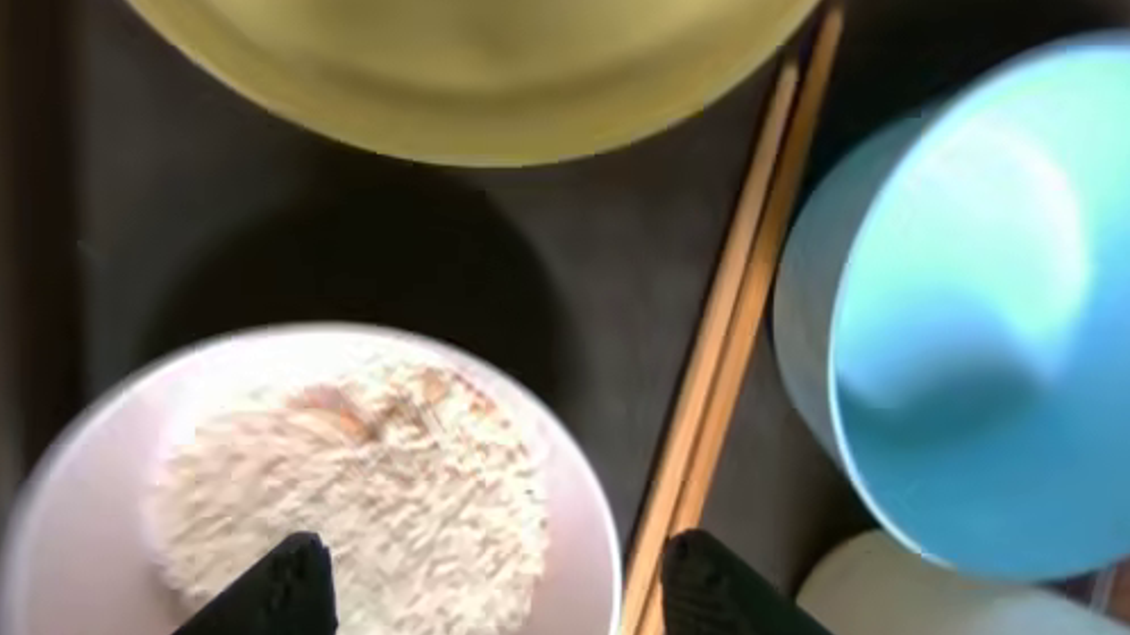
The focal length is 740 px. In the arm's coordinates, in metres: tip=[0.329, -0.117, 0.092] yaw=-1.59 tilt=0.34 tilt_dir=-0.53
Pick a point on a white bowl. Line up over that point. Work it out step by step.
White bowl: at (85, 606)
Going straight down, the gripper lands at: (428, 393)
Offset right in the picture ≈ -0.077 m
Offset up in the picture ≈ -0.042 m
Picture right, in the arm's axes = (cos(yaw), sin(yaw)) = (cos(-1.59), sin(-1.59)) = (-0.019, -1.000)
Picture up, in the arm's axes = (-sin(yaw), cos(yaw)) = (1.000, -0.019)
Move = offset right * picture right + offset up * picture up = -0.077 * (-0.019, -1.000) + (-0.042) * (1.000, -0.019) = (-0.041, 0.078) m
Target = tip + move = (0.329, -0.117) + (-0.041, 0.078) = (0.288, -0.039) m
Length of the move = sqrt((-0.041)^2 + 0.078^2) = 0.088 m
Lined up before moving (within 0.02 m)? 0.088 >= 0.02, so no
